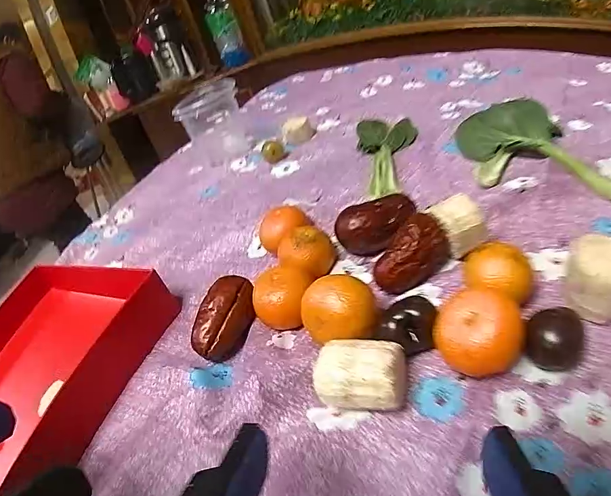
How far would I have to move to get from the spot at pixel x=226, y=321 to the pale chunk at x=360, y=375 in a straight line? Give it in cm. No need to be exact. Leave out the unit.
9

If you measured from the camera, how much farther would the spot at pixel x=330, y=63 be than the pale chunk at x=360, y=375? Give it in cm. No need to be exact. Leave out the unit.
117

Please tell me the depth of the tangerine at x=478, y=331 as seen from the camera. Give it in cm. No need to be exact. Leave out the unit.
14

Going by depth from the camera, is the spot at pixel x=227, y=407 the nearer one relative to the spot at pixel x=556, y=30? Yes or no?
Yes

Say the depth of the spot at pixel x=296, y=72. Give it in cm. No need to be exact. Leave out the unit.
140

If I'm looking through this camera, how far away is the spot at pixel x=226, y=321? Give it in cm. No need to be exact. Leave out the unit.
21

